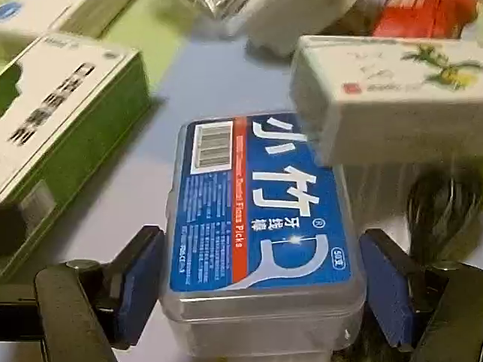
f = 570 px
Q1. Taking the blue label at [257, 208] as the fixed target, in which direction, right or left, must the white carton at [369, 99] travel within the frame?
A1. left

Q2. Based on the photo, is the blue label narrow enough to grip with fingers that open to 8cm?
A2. Yes.

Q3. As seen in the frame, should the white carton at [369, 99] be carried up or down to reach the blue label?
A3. down

